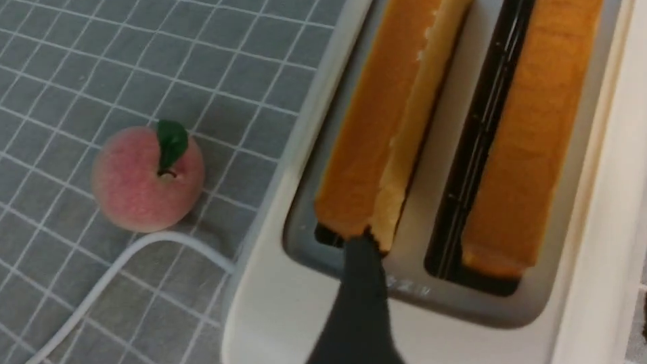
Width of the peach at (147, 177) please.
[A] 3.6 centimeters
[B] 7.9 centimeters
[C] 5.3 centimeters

[B] 7.9 centimeters

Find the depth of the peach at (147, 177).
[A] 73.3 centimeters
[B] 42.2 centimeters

[B] 42.2 centimeters

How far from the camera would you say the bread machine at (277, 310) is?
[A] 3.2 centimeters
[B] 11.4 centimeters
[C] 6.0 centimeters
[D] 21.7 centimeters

[D] 21.7 centimeters

